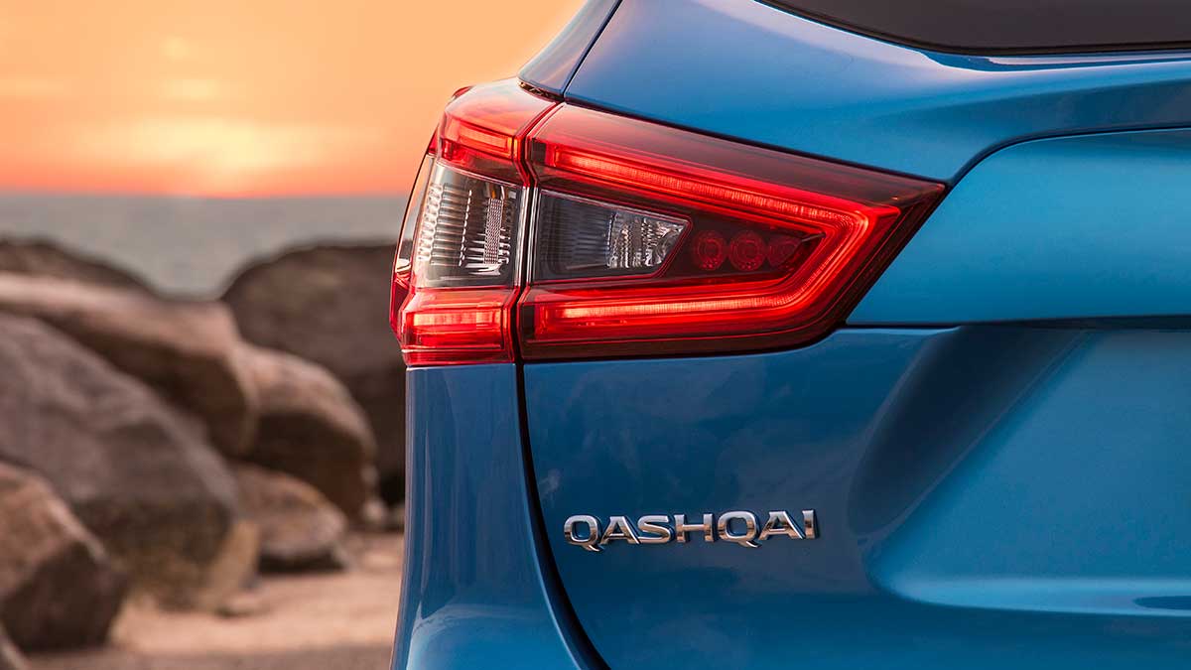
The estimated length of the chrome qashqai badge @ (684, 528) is 0.7ft.
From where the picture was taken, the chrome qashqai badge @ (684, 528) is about 5.5ft away.
